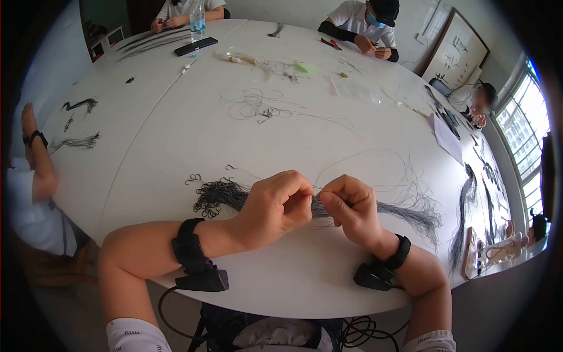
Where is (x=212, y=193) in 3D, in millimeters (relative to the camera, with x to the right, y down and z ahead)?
(-108, 26, 265)

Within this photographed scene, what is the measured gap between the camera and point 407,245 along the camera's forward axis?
0.21m

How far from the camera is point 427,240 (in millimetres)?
283

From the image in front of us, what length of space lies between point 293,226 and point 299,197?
0.04m

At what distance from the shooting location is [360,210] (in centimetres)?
20.8

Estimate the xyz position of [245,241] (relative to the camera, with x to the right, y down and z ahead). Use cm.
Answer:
(-4.0, 7.2, 18.9)

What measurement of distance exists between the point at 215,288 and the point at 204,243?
62 mm

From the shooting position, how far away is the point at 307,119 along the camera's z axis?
362 mm

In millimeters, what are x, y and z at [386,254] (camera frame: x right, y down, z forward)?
(152, 112, 210)

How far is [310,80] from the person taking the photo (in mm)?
439

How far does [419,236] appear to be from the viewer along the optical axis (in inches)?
11.24

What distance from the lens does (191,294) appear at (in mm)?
204

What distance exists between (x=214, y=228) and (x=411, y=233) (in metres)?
0.37

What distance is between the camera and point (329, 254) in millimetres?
256

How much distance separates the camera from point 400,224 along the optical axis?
0.29 metres
